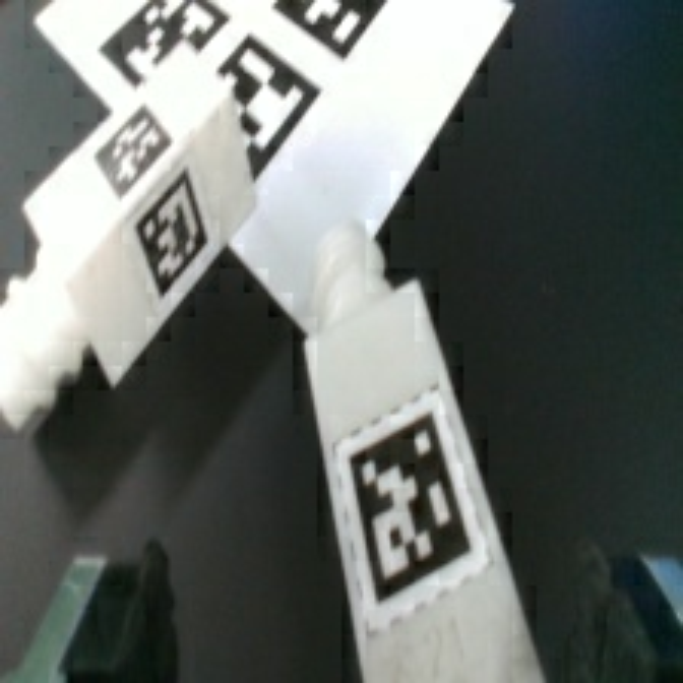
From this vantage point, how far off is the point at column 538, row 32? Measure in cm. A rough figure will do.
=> 20 cm
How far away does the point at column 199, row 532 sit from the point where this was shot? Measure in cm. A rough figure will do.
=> 14 cm
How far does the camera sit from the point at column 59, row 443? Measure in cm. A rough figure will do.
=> 15 cm
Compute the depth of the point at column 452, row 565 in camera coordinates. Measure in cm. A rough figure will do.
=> 9 cm
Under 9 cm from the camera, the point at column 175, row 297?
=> no
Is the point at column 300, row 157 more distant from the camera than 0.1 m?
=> yes
